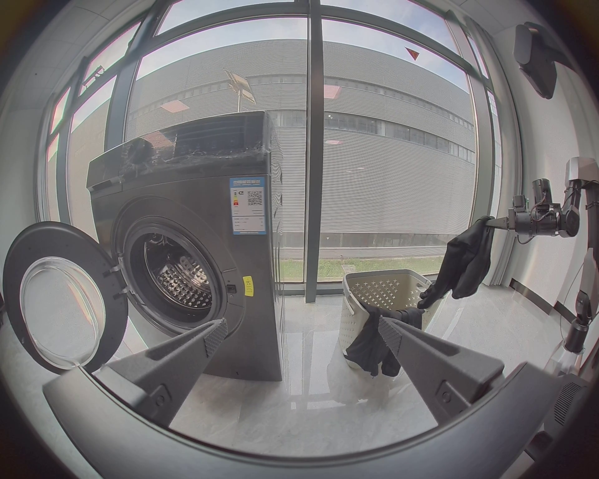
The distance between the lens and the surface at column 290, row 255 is 1.036m.
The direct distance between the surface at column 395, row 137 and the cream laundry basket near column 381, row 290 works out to 0.936m.
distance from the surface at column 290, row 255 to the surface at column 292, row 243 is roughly 0.083m
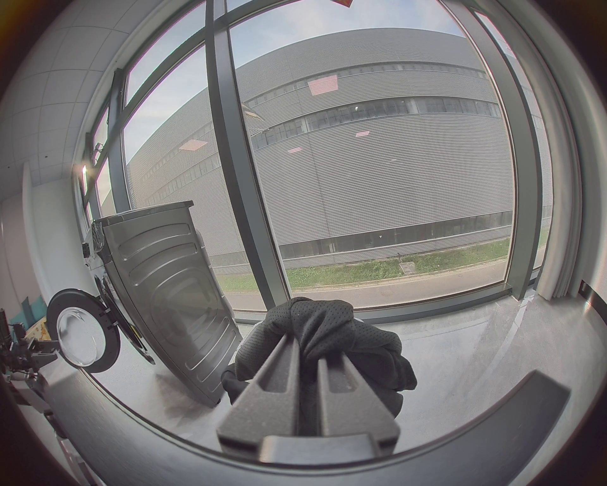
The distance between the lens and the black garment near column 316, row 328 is 0.072m.
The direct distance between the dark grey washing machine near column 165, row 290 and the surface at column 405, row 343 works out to 1.042m.
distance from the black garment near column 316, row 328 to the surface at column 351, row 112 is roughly 0.827m
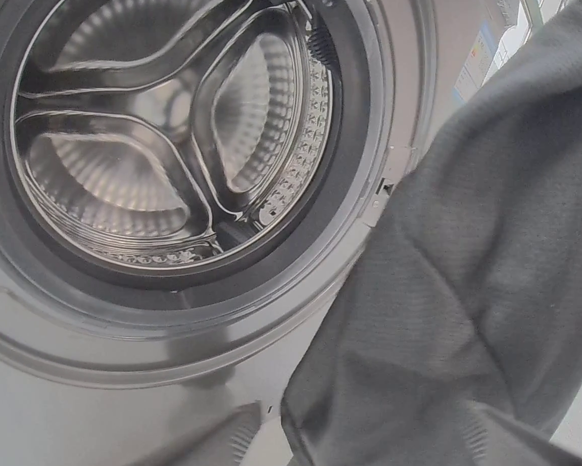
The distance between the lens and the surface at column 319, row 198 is 0.302m.
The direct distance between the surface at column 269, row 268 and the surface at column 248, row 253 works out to 0.040m.
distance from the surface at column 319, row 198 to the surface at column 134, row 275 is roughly 0.212m
